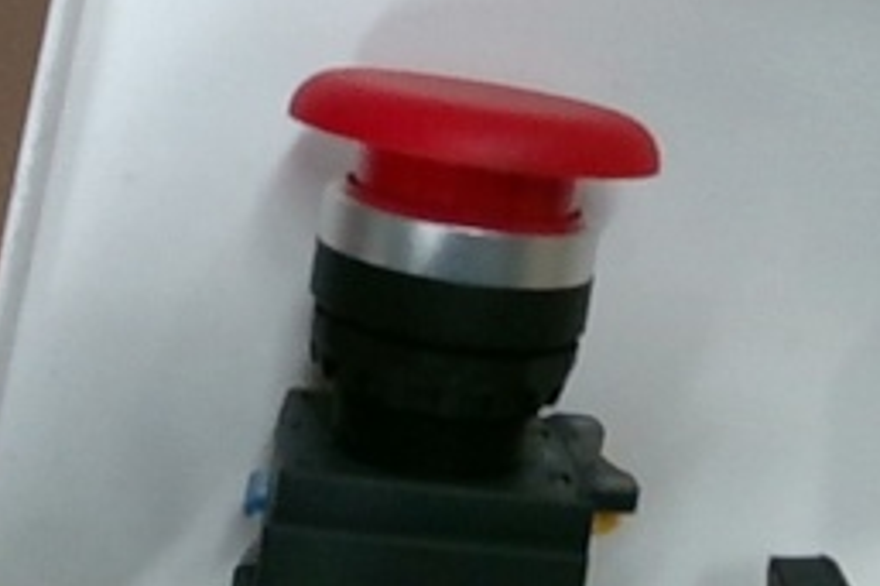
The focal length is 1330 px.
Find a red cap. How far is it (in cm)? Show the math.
Position in the image: (460, 149)
Edge pixels: (315, 129), (630, 178)
Size in the image = sqrt((630 - 315)^2 + (178 - 129)^2) = 319 px
Physical size ≈ 3.1 cm
Distance = focal length * physical size / size in the image = 1330 * 3.1 / 319 = 12.9 cm
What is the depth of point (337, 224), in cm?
13.2
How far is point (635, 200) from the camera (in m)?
0.16
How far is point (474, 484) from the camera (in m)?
0.13
